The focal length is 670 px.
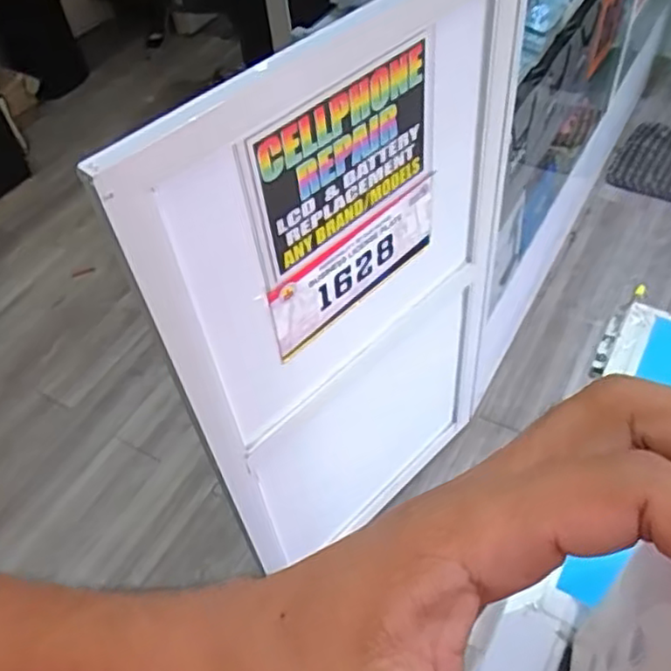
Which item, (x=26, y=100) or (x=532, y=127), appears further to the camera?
(x=26, y=100)

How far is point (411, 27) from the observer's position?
0.734m

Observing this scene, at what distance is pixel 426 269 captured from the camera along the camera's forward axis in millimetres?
1086

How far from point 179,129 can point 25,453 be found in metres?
1.337

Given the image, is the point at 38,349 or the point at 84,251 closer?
the point at 38,349

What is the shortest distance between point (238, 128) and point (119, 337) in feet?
4.378

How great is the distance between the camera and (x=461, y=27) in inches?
31.58

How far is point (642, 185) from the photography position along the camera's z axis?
6.445ft

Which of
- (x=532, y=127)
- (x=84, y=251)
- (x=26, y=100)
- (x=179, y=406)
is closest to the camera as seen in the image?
(x=532, y=127)

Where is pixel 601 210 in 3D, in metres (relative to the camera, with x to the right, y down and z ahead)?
(0.736, -0.344, 1.864)

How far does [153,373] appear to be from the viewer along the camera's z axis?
172.2 centimetres

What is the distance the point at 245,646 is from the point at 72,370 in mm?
1739

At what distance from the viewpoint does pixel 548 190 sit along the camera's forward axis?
152.7 centimetres

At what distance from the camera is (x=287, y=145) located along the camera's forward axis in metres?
0.694

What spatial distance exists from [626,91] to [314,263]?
1.648m

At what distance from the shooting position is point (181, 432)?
64.73 inches

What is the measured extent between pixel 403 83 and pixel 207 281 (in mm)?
320

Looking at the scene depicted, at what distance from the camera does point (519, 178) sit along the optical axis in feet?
3.883

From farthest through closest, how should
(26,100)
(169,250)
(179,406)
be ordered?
(26,100) → (179,406) → (169,250)

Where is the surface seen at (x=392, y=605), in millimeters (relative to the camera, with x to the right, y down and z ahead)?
(13, 61, 152)

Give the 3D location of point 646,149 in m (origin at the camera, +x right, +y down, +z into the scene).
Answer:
(0.944, -0.563, 2.042)

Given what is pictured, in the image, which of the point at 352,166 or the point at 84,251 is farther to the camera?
the point at 84,251

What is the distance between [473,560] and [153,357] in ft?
5.737
